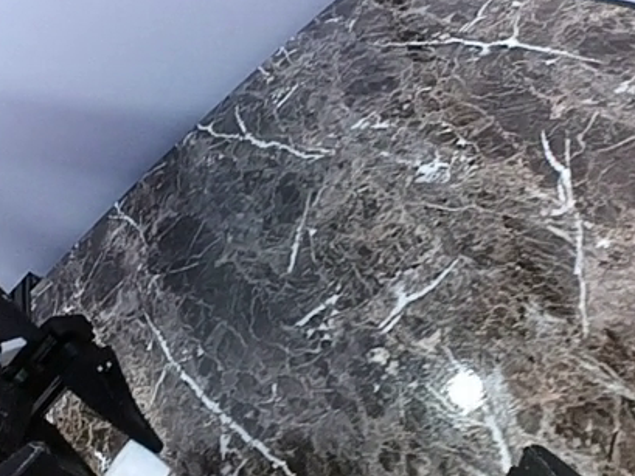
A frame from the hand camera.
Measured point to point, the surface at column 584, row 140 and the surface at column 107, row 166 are 62.0 cm apart.
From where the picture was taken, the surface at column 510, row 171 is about 37.4 cm away.
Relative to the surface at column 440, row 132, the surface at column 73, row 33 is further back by 18.2 cm.
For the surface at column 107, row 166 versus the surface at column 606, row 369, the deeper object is the surface at column 107, row 166.
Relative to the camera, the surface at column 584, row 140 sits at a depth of 34.9 cm.
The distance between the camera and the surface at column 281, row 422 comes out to 35.0 cm.
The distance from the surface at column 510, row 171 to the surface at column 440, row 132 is 8.6 cm.
